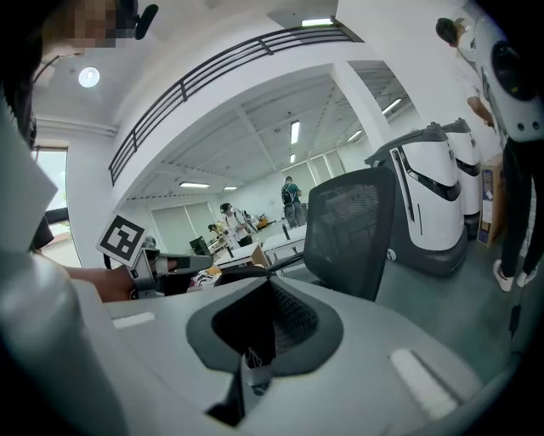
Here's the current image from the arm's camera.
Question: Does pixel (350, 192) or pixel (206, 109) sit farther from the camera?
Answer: pixel (206, 109)

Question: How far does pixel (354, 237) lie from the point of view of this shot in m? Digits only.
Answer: 0.32

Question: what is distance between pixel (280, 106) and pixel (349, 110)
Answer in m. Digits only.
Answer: 2.26

